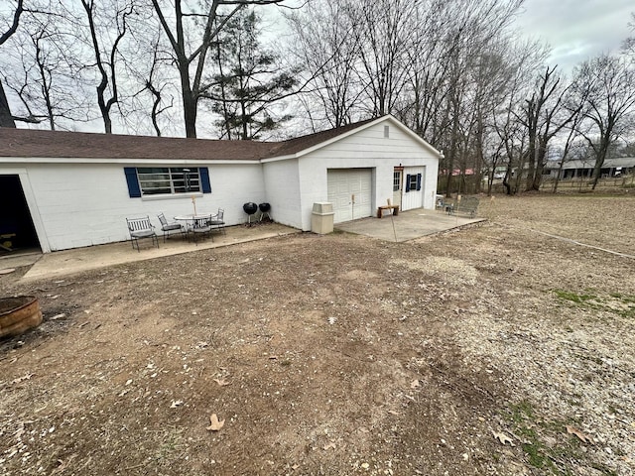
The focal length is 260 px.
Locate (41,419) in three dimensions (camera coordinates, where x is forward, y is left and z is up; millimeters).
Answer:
(2096, 2232, -1471)

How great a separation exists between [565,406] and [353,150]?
8.87m

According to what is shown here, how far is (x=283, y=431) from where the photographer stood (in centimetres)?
196

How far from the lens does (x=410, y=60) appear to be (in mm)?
16031

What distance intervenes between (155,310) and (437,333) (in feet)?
12.9

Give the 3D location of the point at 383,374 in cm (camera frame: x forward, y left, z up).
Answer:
(252, -64, -132)

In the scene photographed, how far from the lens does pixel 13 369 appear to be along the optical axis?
2682 mm

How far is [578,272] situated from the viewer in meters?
4.89

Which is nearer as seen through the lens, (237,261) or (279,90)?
(237,261)

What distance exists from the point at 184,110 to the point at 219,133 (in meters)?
2.60

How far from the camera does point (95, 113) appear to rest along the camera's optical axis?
1598 centimetres

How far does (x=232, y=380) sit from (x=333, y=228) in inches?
277

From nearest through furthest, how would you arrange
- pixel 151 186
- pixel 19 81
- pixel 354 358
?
1. pixel 354 358
2. pixel 151 186
3. pixel 19 81

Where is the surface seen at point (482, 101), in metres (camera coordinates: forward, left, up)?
(18.17, -11.57, 9.56)

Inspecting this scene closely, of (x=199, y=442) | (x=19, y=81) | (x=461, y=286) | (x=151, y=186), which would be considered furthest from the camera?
(x=19, y=81)

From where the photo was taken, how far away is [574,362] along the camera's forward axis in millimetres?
2609

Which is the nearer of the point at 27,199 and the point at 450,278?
the point at 450,278

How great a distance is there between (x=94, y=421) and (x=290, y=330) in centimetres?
189

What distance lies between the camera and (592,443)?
181cm

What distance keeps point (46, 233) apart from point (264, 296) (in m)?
7.26

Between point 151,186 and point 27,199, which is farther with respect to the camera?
point 151,186

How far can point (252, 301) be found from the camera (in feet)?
13.3

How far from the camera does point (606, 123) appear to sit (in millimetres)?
21906
